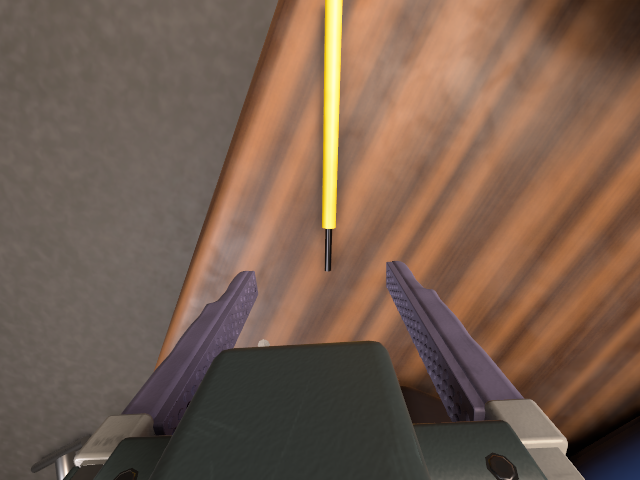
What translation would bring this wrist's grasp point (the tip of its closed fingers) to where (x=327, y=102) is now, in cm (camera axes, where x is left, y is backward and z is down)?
(-0.5, -2.8, -12.4)

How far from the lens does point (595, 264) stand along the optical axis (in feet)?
0.795

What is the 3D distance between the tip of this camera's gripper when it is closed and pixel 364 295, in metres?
0.101

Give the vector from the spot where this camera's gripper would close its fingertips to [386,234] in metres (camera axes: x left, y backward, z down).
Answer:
(-0.058, -0.069, -0.029)

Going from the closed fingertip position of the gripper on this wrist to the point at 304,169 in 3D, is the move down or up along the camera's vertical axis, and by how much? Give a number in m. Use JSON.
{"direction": "up", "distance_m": 0.082}

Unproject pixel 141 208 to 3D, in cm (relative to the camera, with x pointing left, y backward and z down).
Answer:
(66.4, -99.4, -11.7)

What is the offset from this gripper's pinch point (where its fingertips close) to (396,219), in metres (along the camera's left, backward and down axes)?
(-0.066, -0.065, -0.042)

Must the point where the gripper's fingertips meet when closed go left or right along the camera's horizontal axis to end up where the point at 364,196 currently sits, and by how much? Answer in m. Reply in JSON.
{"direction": "right", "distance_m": 0.037}

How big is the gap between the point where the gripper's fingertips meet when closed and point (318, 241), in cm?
7.5

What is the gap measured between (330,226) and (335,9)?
14.9 centimetres

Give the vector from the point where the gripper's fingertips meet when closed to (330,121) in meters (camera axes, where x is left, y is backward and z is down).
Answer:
(-0.007, -0.031, -0.112)

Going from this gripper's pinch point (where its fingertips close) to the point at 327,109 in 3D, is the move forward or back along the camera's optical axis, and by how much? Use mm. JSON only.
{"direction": "forward", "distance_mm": 30}

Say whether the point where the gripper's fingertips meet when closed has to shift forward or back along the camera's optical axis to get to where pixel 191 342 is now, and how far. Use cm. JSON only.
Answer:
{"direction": "back", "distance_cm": 6.6}

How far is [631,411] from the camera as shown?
11.53 inches

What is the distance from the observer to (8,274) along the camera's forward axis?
3.544 ft

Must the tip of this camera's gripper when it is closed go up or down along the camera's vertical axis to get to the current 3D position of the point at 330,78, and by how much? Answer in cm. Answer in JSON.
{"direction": "up", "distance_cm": 13.9}

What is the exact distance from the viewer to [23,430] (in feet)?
4.381

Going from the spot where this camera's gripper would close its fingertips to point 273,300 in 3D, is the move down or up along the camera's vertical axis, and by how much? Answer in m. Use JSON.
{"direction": "down", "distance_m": 0.034}
